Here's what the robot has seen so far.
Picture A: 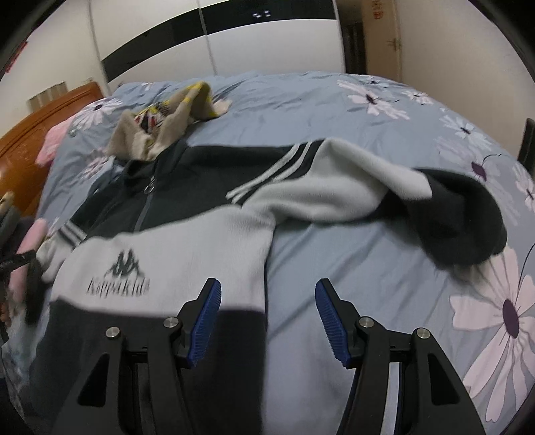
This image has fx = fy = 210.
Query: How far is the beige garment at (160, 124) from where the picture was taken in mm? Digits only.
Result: 443
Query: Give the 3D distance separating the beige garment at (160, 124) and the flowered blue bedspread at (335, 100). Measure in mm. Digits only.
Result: 460
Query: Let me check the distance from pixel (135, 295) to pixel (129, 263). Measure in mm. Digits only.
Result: 60
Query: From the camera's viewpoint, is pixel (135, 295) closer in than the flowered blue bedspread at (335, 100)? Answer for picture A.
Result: yes
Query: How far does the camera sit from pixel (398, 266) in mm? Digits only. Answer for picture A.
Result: 168
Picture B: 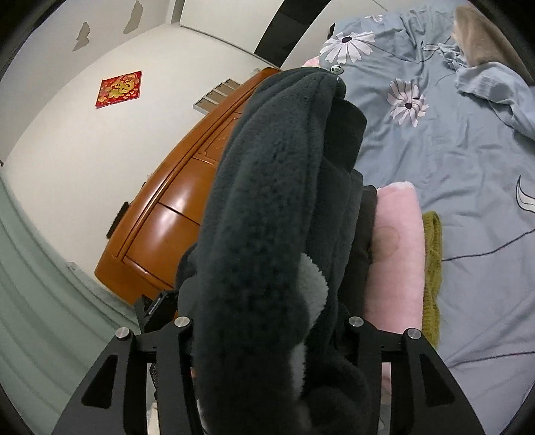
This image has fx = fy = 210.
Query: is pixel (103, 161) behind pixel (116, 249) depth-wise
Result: yes
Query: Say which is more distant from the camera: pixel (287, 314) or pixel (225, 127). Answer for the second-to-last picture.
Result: pixel (225, 127)
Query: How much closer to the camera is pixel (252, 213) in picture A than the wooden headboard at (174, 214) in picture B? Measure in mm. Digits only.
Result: 566
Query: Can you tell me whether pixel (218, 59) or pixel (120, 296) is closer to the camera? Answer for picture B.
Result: pixel (120, 296)
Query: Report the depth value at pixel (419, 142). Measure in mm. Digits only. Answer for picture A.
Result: 286
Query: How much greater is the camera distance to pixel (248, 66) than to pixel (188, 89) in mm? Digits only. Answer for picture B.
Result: 259
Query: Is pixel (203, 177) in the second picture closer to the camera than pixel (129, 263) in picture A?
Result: no
